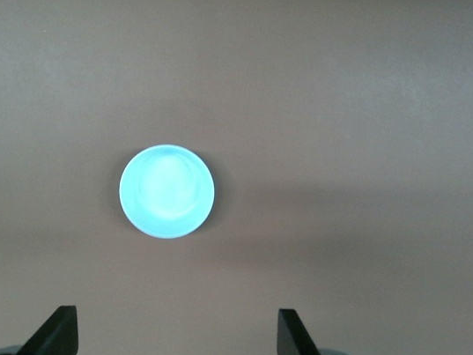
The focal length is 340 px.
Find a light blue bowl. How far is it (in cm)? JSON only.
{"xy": [166, 189], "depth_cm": 47.4}
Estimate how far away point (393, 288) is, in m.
0.510
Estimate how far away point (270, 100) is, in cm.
45.6
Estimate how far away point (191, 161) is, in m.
0.458
